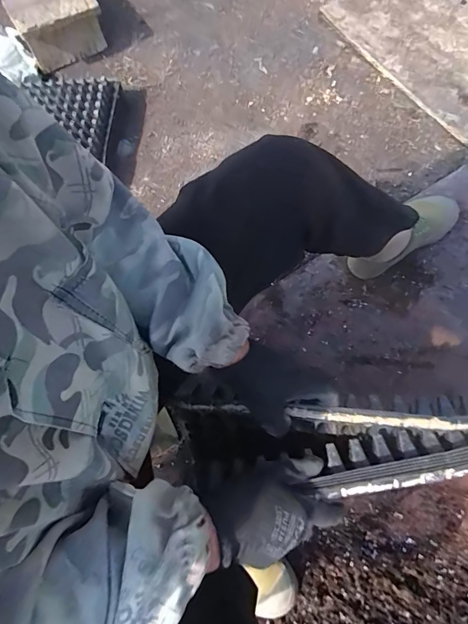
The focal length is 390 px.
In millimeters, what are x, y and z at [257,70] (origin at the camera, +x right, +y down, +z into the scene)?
(62, -632, 978)

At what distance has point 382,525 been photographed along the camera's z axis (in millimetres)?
608

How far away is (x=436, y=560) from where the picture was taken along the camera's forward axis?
0.584m

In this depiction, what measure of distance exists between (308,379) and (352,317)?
334 mm

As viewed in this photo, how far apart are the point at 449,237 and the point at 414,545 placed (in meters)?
0.539

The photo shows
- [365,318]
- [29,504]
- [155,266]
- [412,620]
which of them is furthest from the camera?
[365,318]

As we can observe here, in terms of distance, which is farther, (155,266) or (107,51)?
(107,51)

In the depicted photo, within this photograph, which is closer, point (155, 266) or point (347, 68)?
point (155, 266)

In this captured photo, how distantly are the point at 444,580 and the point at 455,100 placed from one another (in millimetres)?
934

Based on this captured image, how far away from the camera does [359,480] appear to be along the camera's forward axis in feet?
1.244

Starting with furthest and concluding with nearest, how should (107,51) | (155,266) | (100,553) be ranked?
(107,51) → (155,266) → (100,553)

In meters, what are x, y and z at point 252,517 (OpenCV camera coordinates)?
(0.016, 0.175, 0.342)

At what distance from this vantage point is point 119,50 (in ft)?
3.407

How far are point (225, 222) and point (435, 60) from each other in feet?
2.768

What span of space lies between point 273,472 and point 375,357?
0.386 meters

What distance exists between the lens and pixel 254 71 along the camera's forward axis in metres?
0.979

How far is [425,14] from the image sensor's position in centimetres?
95.7

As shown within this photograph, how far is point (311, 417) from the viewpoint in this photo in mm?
417

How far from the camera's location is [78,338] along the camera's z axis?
311 mm

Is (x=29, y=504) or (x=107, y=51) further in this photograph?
(x=107, y=51)

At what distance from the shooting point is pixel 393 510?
615 millimetres

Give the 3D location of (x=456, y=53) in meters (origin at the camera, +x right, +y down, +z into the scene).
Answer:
(0.547, -0.636, 0.908)

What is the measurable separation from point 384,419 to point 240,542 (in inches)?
7.21
